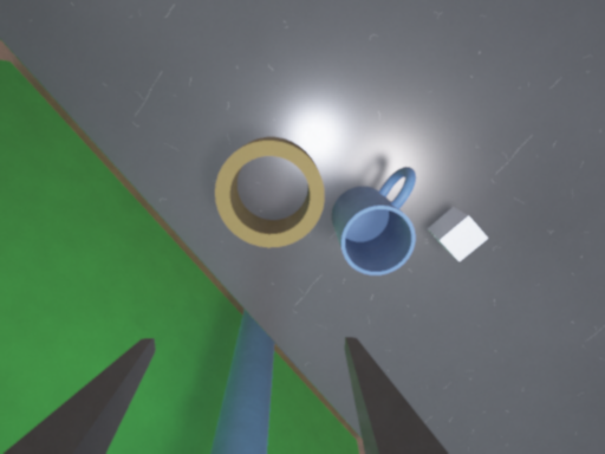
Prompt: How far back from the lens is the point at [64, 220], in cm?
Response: around 70.7cm

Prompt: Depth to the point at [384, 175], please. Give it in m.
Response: around 0.377m

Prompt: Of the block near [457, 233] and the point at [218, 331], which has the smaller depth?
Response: the block near [457, 233]

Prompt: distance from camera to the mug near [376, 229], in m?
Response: around 0.392m

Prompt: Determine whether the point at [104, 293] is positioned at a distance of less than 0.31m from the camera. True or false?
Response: false

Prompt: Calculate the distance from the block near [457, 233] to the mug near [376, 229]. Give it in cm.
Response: around 8.4cm

